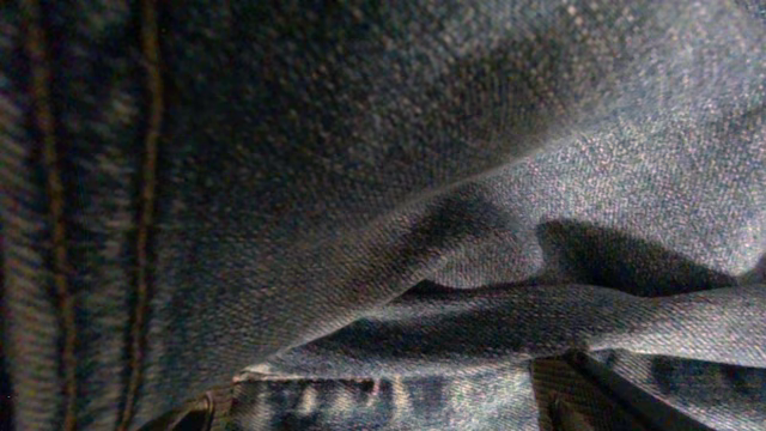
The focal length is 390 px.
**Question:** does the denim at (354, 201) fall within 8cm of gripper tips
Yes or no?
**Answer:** yes

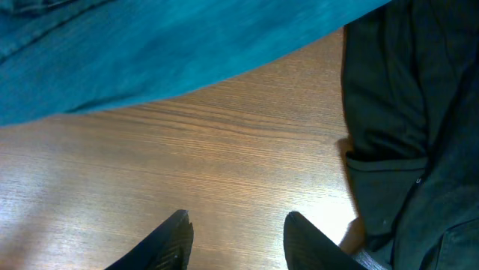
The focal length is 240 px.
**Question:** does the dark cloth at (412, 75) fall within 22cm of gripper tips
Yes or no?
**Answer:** no

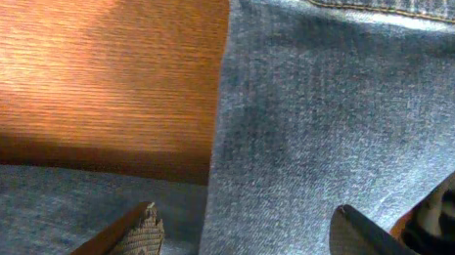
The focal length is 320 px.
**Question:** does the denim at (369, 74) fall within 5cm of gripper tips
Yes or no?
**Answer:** no

